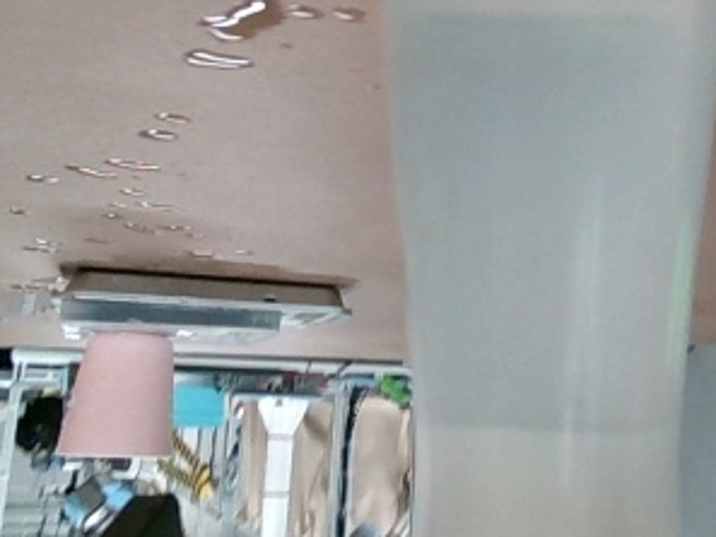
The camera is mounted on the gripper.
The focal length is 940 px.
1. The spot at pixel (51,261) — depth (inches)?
25.8
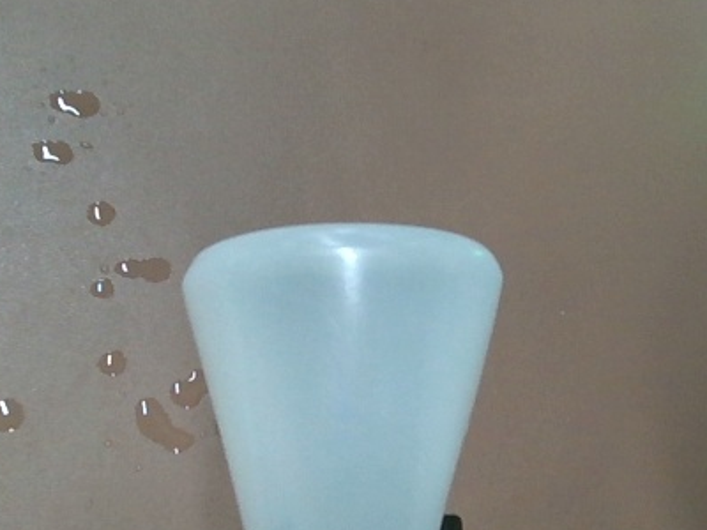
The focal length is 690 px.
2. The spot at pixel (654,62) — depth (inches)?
16.5
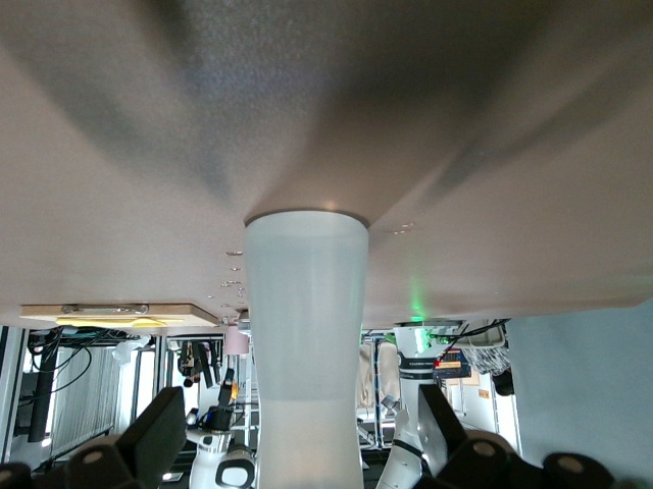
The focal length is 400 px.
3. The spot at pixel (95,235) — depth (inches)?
9.2
